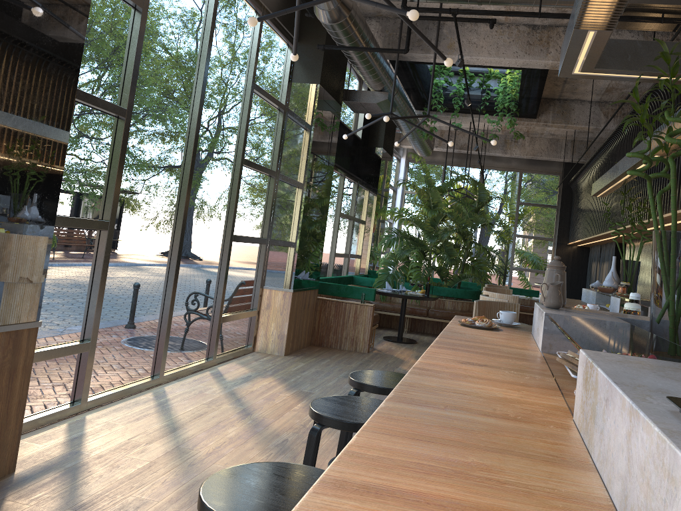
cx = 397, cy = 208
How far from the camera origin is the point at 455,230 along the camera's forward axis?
423 inches

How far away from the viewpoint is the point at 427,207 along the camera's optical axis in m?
11.0

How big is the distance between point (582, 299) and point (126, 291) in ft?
16.2

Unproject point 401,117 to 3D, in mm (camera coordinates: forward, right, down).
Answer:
(5969, 44, -918)

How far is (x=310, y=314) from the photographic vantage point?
778 centimetres

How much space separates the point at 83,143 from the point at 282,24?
3.36m

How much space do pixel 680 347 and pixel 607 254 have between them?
412 inches

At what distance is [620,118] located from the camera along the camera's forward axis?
10429 mm

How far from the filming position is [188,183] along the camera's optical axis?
5.18 meters

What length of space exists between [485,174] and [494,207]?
55.5 inches

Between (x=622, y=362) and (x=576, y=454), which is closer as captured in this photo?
(x=576, y=454)

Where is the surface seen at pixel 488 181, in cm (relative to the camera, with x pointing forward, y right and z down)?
(1495, 232, -66)

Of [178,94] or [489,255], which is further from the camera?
[489,255]

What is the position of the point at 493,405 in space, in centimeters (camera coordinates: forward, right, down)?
(131, 22, 44)

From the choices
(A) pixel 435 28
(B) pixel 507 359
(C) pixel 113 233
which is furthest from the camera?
(A) pixel 435 28

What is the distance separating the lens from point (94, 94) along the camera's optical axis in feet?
13.1

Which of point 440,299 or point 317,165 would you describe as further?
point 440,299

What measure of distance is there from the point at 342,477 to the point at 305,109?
6.65m

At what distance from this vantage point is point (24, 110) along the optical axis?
2893 mm

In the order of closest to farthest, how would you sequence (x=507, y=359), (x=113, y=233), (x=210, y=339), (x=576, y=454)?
(x=576, y=454) → (x=507, y=359) → (x=113, y=233) → (x=210, y=339)

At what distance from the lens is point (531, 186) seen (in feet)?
48.4

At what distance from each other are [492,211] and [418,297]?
258 inches

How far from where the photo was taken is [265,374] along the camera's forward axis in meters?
5.91
